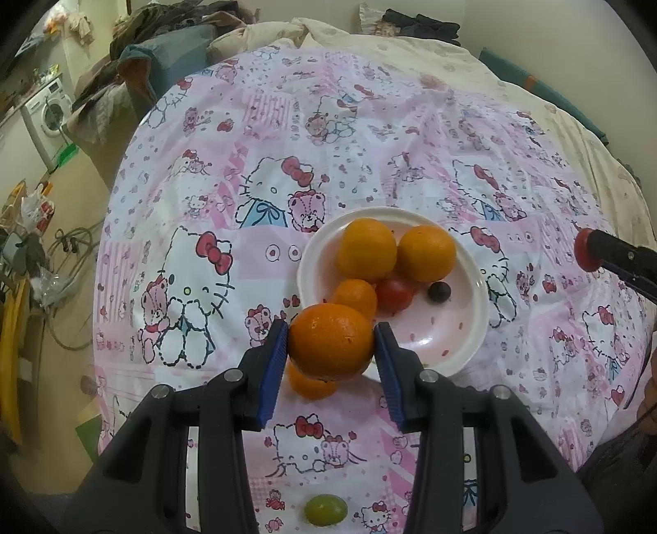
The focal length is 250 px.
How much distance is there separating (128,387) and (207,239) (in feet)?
0.564

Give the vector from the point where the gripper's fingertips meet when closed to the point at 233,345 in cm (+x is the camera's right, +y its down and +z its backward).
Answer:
(-8.0, 3.4, -6.3)

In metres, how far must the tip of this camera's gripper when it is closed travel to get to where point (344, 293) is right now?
0.076

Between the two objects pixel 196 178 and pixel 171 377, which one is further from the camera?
pixel 196 178

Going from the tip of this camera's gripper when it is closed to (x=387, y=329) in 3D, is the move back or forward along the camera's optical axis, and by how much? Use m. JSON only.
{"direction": "back", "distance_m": 0.021}

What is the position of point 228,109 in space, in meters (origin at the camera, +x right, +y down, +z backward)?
(-0.173, -0.261, -0.347)

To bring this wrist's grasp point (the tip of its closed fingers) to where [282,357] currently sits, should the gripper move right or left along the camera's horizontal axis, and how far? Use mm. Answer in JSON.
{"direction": "left", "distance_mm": 20}

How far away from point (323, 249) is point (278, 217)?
6.4 centimetres

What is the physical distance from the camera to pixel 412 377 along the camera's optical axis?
7.8 cm

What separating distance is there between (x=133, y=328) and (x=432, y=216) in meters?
0.366

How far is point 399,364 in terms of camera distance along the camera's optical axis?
0.086 meters

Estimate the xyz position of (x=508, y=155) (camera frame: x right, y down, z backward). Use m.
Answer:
(0.371, -0.224, -0.394)

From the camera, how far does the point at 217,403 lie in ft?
0.203

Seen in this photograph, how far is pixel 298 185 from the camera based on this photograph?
0.300 meters

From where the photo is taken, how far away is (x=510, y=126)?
51.2 cm

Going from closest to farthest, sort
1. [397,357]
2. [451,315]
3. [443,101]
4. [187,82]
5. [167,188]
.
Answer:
1. [397,357]
2. [451,315]
3. [167,188]
4. [187,82]
5. [443,101]

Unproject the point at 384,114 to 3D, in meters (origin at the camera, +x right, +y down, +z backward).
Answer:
(0.103, -0.283, -0.414)

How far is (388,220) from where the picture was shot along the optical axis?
0.932 feet

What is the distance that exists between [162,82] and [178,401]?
452 millimetres

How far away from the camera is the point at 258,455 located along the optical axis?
0.149 metres

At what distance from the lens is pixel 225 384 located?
0.071m

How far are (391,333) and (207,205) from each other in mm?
236

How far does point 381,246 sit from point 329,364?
0.451ft

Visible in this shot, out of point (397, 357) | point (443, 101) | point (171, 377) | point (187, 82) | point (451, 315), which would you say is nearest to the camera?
point (397, 357)

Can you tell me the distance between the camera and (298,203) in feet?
0.941

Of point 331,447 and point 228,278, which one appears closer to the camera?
point 331,447

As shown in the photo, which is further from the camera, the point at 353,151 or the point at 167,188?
the point at 353,151
